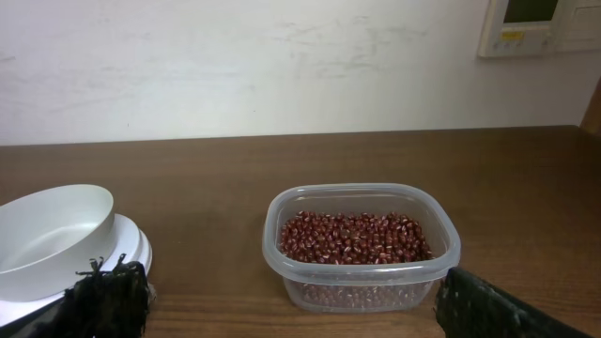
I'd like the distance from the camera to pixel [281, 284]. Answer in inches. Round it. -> 12 inches.
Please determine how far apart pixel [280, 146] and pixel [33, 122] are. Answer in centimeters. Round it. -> 52 centimeters.
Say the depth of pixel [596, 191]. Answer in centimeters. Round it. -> 41 centimeters.
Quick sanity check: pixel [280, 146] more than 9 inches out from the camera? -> Yes.
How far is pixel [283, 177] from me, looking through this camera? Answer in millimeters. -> 482 millimeters.
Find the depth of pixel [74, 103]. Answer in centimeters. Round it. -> 60 centimeters.
